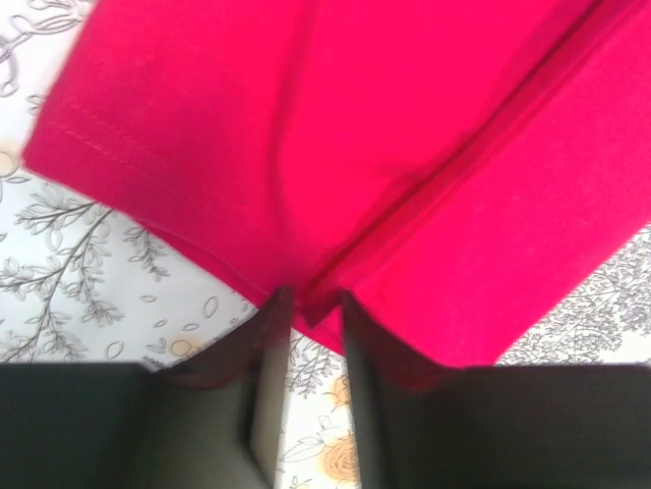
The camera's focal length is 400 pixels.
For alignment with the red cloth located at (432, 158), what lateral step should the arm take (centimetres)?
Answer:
right 4.4 centimeters
